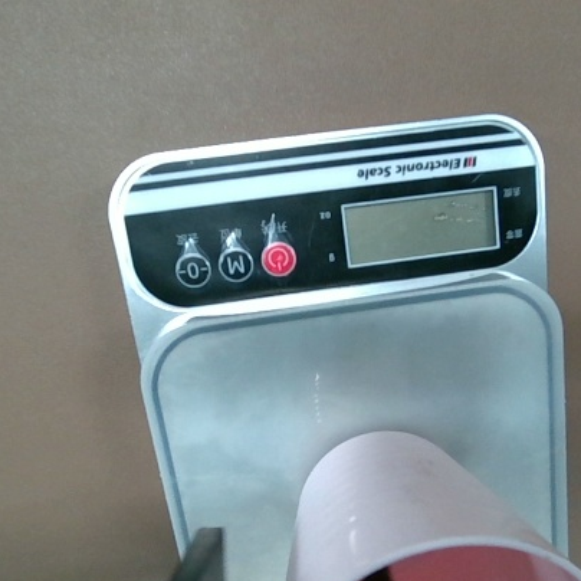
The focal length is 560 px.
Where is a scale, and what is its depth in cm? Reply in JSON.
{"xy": [337, 286], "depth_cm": 20.1}
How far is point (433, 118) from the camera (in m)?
0.205
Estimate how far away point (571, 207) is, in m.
0.218
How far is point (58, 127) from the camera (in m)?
0.193
